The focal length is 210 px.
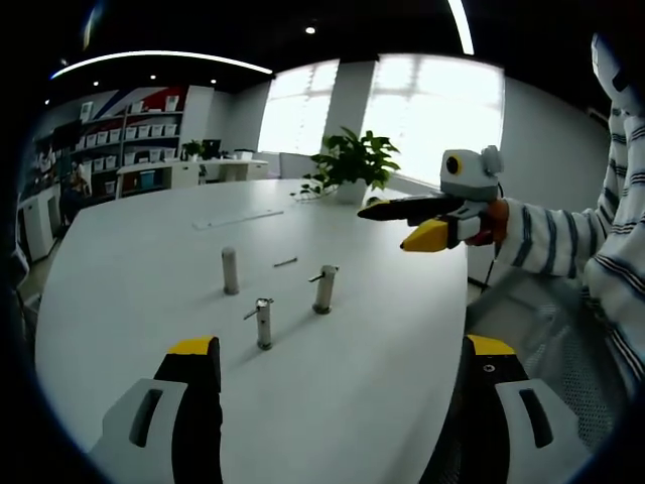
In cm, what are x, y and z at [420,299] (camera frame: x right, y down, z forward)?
(14.6, 9.3, 34.7)

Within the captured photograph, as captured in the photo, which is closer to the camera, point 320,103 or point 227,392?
point 227,392

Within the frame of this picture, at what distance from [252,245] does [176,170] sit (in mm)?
2646

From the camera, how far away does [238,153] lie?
338.1cm

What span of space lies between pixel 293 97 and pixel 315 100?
2.022 ft

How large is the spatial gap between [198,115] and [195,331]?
5725 mm

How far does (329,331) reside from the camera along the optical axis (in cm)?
24.9

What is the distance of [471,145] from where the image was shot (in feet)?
6.144

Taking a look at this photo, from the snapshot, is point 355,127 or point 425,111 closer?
point 425,111

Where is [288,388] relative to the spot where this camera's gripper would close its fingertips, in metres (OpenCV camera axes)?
(-0.050, 0.076, 0.050)

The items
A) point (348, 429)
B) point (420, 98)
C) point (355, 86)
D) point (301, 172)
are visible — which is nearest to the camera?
point (348, 429)

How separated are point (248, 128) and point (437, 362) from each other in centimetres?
530.8

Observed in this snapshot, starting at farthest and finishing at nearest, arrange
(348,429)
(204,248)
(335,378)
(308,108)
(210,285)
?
(308,108) → (204,248) → (210,285) → (335,378) → (348,429)

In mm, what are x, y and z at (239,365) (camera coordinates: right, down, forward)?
(-99, 119, 174)

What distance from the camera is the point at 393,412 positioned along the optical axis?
15.4 cm

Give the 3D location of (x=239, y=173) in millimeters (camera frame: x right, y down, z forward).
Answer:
(-1620, -1203, 3096)

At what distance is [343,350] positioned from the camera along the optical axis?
0.225m

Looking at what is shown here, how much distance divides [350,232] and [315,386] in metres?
0.470

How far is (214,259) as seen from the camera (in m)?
0.338

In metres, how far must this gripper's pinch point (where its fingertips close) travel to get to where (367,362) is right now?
0.124

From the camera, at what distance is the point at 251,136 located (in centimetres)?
406.7

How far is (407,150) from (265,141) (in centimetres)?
298.7

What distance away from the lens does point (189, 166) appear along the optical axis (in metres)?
2.161

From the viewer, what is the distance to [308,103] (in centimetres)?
307.2

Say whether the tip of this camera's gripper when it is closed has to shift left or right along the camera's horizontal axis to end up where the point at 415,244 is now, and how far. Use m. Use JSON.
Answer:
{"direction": "right", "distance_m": 0.067}

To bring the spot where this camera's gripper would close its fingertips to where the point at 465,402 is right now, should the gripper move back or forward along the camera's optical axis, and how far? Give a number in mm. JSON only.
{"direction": "back", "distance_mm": 61}

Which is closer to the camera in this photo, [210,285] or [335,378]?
[335,378]
